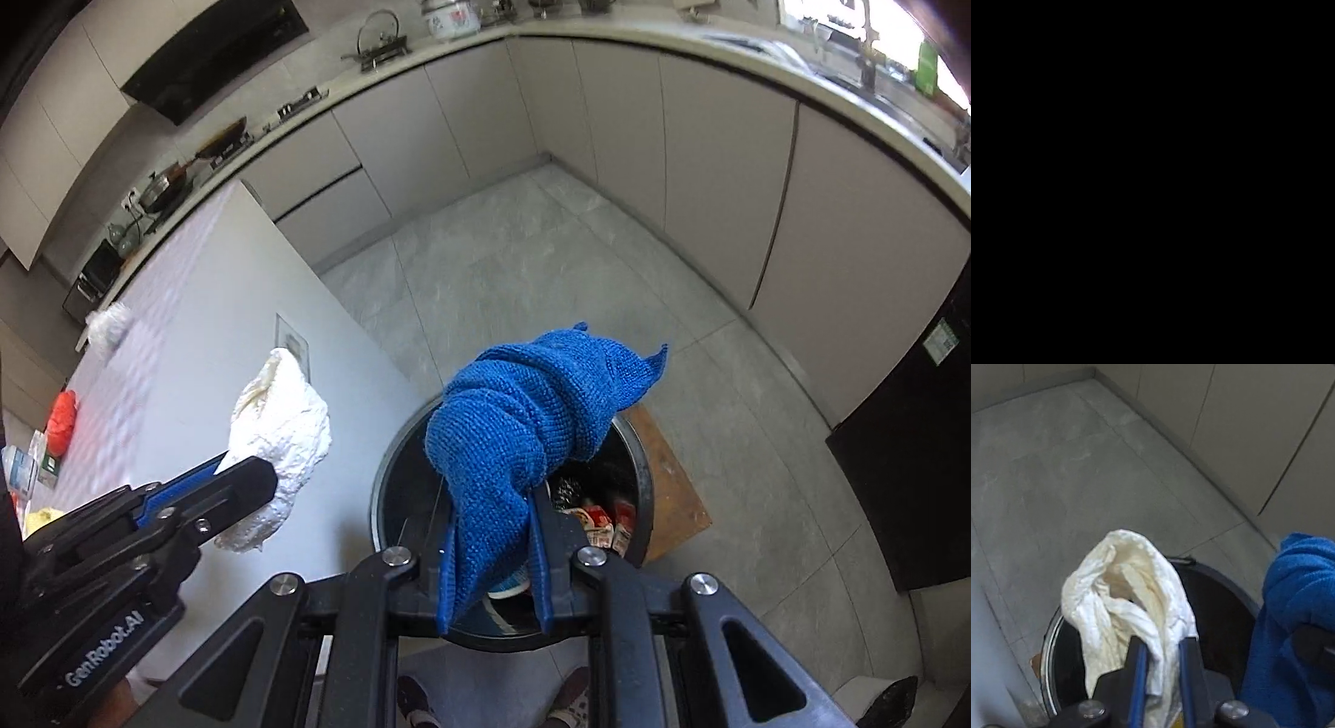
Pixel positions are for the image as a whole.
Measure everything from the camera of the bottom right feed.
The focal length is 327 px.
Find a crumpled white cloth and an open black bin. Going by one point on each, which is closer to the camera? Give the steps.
Crumpled white cloth: pixel (1128, 596), depth ≈ 14.5 cm
Open black bin: pixel (1224, 596), depth ≈ 36.2 cm
Compare the depths: 14.5 < 36.2
Answer: crumpled white cloth
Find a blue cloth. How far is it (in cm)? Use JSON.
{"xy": [1310, 606], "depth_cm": 14.2}
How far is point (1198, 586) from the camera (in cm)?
37.2
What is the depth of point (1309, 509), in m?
1.029
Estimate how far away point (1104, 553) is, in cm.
14.7
